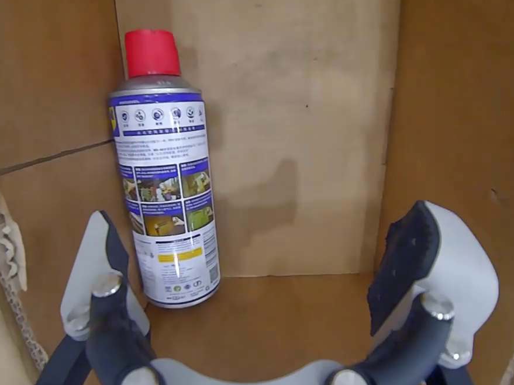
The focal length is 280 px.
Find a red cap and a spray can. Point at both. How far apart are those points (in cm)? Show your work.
Red cap: pixel (151, 51), depth ≈ 17.3 cm
Spray can: pixel (158, 122), depth ≈ 17.0 cm
Offset in the image plane ≈ 4.7 cm
Depth offset = 17.3 − 17.0 = 0.3 cm
Straight-line distance = √(offset in the image plane² + depth offset²) = √(4.7² + 0.3²) = 4.7 cm
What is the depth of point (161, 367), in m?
0.060
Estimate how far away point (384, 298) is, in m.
0.090
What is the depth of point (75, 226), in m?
0.148
